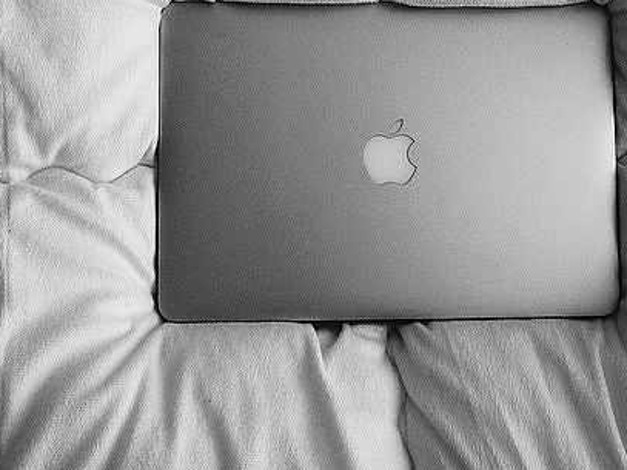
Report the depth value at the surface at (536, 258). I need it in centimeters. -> I'd estimate 85.2 centimeters.
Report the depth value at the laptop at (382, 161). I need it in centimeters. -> I'd estimate 84.8 centimeters.
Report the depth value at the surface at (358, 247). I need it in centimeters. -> I'd estimate 84.3 centimeters.
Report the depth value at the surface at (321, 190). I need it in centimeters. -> I'd estimate 84.2 centimeters.
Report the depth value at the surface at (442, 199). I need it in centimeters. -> I'd estimate 84.6 centimeters.
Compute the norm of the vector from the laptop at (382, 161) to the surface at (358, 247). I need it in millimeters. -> They're about 63 millimeters apart.
